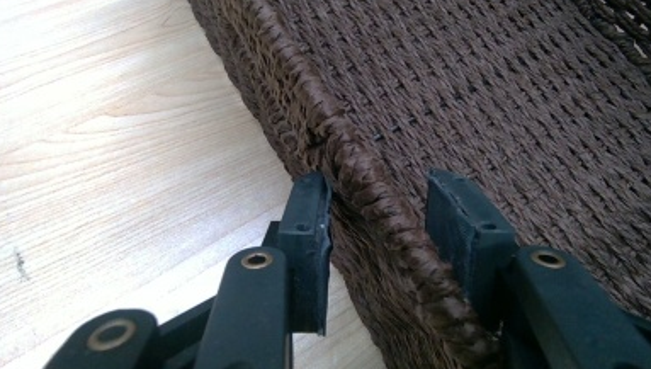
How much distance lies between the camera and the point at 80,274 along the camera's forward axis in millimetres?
184

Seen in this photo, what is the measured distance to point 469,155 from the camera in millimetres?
215

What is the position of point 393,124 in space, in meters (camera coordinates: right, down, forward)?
(0.041, -0.035, 0.218)

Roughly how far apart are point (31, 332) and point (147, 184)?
83 millimetres

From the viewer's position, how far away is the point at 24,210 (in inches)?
7.71

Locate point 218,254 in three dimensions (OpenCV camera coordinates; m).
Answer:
(-0.054, 0.035, 0.190)

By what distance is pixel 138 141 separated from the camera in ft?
0.700

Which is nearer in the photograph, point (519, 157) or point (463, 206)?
point (463, 206)

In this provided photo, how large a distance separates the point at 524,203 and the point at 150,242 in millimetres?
204

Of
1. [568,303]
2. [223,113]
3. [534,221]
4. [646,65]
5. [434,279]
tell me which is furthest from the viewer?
[646,65]

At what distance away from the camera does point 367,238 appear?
98 millimetres

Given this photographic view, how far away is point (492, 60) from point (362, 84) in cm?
9.3

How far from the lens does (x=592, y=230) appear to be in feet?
0.660

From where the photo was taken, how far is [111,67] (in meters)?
0.233

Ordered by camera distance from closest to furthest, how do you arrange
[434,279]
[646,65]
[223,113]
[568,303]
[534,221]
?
1. [568,303]
2. [434,279]
3. [534,221]
4. [223,113]
5. [646,65]

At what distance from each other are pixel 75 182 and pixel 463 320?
0.685ft

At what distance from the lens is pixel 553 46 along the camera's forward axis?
25.0cm

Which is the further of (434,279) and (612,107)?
(612,107)

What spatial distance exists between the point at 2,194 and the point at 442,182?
22.4 cm

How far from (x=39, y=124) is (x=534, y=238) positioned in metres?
0.286

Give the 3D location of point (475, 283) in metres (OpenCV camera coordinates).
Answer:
(0.031, 0.021, 0.076)

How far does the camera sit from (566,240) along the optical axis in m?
0.198
